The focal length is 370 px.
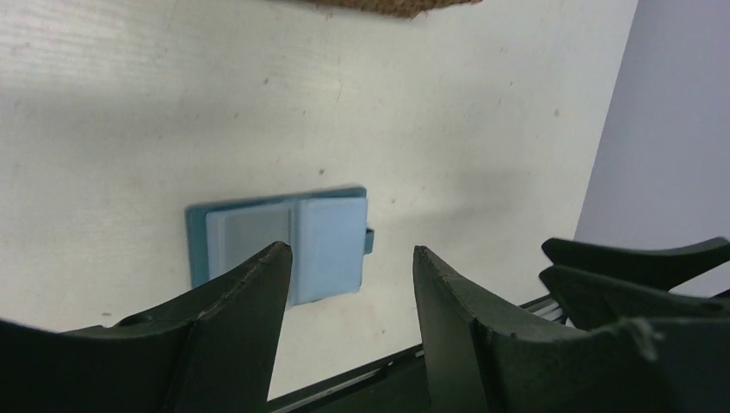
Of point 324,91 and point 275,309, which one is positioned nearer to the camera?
point 275,309

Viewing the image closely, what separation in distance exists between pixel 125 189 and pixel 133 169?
0.014 meters

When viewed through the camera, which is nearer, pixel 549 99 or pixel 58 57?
pixel 58 57

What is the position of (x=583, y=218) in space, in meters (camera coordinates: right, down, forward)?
(0.425, 0.015, 0.713)

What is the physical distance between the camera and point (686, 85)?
0.587 meters

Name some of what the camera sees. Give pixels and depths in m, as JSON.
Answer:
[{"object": "card holder", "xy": [323, 241], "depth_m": 0.324}]

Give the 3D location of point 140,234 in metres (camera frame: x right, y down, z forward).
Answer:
(-0.149, 0.016, 0.248)

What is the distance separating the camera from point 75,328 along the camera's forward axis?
0.784 ft

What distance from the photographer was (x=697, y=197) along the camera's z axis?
58.5cm

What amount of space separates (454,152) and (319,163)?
17.7 centimetres

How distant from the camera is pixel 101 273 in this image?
0.787ft

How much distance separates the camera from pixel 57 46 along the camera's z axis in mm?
198

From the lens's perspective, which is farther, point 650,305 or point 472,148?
point 472,148

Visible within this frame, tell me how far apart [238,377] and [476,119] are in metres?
0.404

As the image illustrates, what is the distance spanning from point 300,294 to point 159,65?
206 millimetres

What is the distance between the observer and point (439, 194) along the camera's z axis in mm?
425

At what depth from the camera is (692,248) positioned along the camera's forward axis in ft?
0.879

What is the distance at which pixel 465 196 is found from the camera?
1.500 feet
